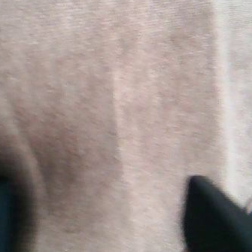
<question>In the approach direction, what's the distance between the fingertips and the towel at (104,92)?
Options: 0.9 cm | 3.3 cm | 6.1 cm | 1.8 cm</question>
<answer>3.3 cm</answer>
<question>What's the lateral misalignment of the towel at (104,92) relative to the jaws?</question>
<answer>Right: 0.4 cm</answer>
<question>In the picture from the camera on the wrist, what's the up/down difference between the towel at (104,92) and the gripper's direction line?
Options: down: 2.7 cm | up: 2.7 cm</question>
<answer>up: 2.7 cm</answer>
